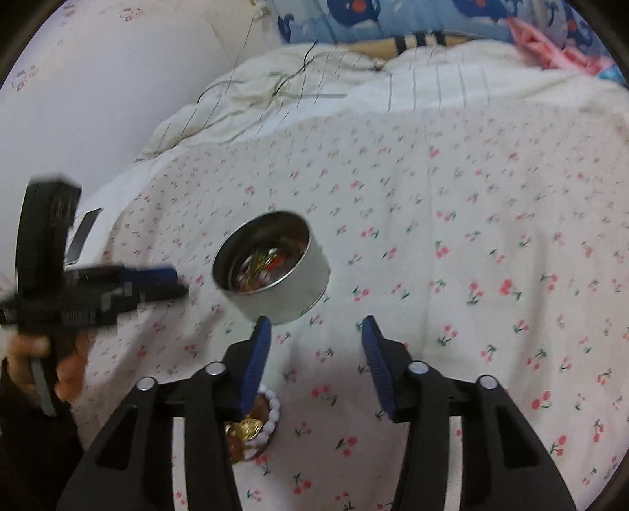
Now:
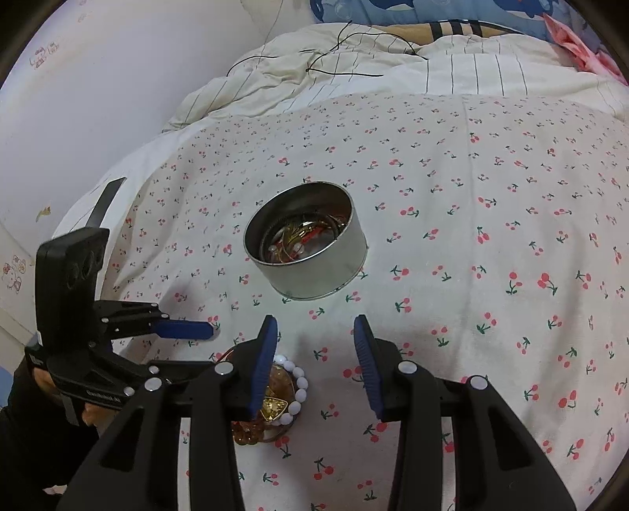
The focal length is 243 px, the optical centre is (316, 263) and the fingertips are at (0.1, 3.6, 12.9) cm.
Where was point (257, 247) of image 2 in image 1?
[225, 277]
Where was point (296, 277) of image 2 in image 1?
[263, 304]
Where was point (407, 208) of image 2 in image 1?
[367, 229]
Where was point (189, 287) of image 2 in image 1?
[166, 318]
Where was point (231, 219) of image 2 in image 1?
[202, 250]
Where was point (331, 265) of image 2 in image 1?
[295, 290]
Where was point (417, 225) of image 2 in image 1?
[377, 245]
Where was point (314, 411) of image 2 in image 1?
[288, 430]
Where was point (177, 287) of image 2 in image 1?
[155, 318]
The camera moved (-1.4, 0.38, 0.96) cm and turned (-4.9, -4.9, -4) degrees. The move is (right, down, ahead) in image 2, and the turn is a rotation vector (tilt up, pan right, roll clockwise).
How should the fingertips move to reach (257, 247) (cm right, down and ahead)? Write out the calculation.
Same point in image 1: (225, 277)
Lens distortion: small
Without the rotation = (225, 277) rotated by (4.9, 4.9, 4) degrees = (248, 251)
Parallax in x = 248 − 257 = -9 px, too small to triangulate
Estimated depth ≈ 21.5 cm
Right of the camera = (x − centre x) × depth ÷ focal length = (257 − 316) × 21.5 ÷ 243 = -5.2 cm
Down from the camera = (y − centre y) × depth ÷ focal length = (247 − 263) × 21.5 ÷ 243 = -1.4 cm
From the fingertips = (right, down, depth) − fingertips = (-5.2, -1.4, 21.5) − (0.1, 3.6, 12.9) = (-5.3, -5.0, 8.6) cm
If I closed now, would that point be between the fingertips? no
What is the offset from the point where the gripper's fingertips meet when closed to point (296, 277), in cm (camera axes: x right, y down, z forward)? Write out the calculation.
Same point in image 1: (263, 304)
Lens distortion: too large to triangulate
Estimated depth ≈ 17.8 cm
Right of the camera = (x − centre x) × depth ÷ focal length = (296 − 316) × 17.8 ÷ 243 = -1.5 cm
Down from the camera = (y − centre y) × depth ÷ focal length = (277 − 263) × 17.8 ÷ 243 = 1.0 cm
From the fingertips = (right, down, depth) − fingertips = (-1.5, 1.0, 17.8) − (0.1, 3.6, 12.9) = (-1.6, -2.6, 4.9) cm
If I closed now, would that point be between the fingertips? no
